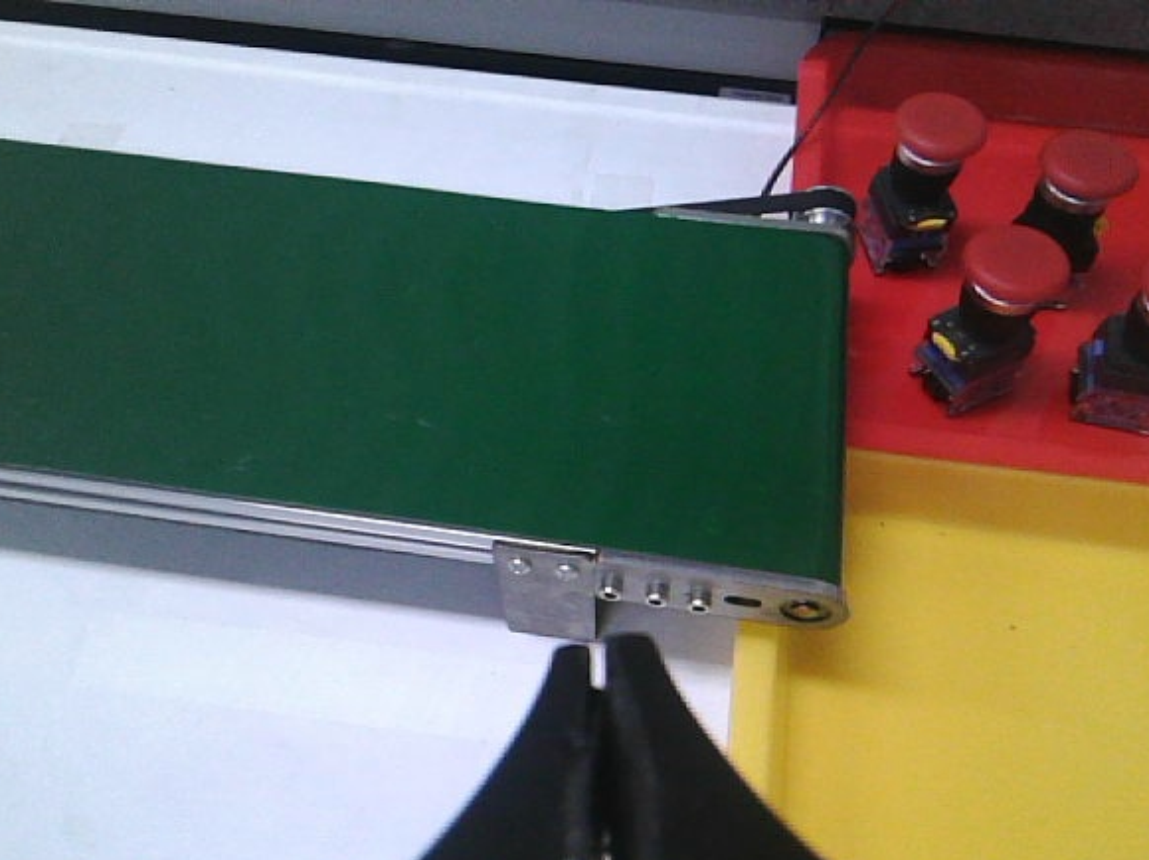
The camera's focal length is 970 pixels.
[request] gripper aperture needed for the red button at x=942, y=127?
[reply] For the red button at x=942, y=127, the width is 1.4 inches.
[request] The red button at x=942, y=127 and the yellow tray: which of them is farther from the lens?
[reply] When the red button at x=942, y=127 and the yellow tray are compared by camera distance, the farther is the red button.
